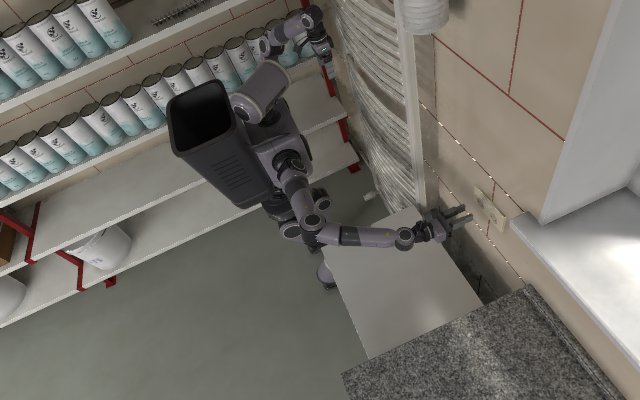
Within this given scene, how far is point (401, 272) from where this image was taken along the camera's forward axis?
139.9cm

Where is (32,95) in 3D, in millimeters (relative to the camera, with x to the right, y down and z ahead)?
(-1199, -436, 1592)

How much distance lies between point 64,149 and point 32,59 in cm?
45.1

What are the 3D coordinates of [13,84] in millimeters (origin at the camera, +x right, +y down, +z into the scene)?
(-1277, -481, 1590)

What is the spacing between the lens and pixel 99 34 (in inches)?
62.14

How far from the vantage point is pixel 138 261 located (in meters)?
2.512

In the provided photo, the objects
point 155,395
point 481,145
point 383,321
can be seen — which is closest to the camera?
point 481,145

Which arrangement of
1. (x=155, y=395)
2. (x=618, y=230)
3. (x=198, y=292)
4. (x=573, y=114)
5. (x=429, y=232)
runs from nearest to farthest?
(x=573, y=114) → (x=618, y=230) → (x=429, y=232) → (x=155, y=395) → (x=198, y=292)

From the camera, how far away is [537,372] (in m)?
1.031

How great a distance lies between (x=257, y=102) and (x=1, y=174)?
1.398m

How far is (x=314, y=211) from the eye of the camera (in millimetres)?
1270

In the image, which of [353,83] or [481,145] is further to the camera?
[353,83]

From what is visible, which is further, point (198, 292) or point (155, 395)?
point (198, 292)

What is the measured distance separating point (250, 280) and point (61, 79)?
1.543 metres

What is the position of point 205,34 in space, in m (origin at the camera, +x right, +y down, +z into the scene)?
(-0.641, -0.927, 2.136)

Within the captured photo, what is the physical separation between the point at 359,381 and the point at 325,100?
5.450 feet

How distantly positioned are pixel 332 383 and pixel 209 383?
734mm

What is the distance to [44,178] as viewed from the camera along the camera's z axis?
1902 millimetres

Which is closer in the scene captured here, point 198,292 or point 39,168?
point 39,168

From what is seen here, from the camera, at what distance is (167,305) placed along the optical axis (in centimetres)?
260.7

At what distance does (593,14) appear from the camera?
0.560 metres

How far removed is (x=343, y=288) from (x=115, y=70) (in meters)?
1.746

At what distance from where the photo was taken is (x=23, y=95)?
1.580 metres
